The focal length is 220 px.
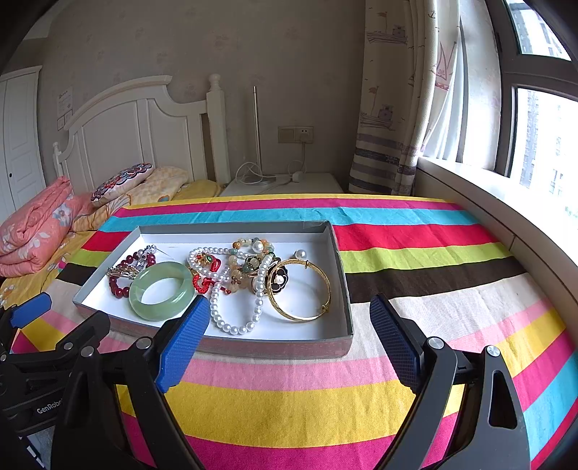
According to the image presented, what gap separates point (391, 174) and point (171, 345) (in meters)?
0.844

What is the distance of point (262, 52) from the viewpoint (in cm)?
79.2

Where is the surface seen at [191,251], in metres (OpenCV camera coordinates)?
(-0.125, 0.016, 0.260)

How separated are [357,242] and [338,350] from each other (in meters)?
0.175

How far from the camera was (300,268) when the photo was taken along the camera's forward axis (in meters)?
0.248

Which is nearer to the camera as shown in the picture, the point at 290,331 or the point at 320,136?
the point at 290,331

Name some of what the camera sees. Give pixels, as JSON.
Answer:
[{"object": "gold bangle", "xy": [300, 289]}]

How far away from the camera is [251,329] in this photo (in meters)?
0.175

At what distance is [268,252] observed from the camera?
236 mm

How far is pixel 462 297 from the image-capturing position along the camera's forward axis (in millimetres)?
191

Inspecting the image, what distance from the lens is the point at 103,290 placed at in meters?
0.203

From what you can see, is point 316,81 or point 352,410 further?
point 316,81

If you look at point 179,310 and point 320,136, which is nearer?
point 179,310

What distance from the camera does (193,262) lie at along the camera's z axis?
239 mm

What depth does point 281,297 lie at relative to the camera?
0.213 metres

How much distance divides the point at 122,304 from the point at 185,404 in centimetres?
14.5

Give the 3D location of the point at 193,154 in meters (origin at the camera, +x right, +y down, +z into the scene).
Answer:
(-0.506, -0.441, 1.028)

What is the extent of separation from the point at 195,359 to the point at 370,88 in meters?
0.919
